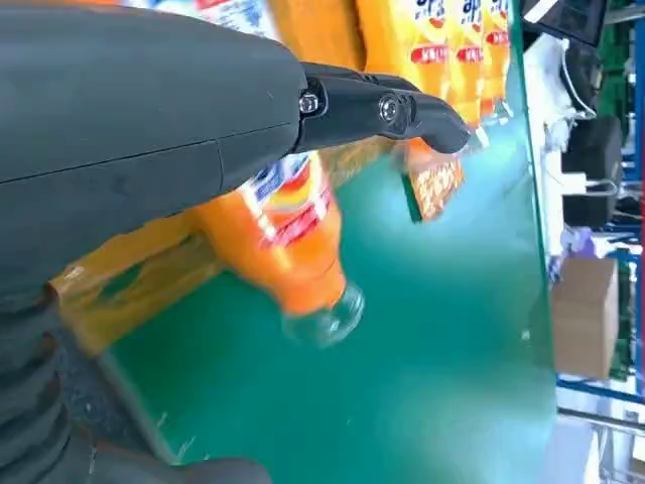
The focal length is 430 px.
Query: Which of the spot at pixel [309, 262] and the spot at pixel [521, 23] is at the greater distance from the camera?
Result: Looks like the spot at pixel [521, 23].
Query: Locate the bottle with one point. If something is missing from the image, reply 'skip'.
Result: [288, 242]
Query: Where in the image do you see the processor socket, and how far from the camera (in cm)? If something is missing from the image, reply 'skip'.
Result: skip
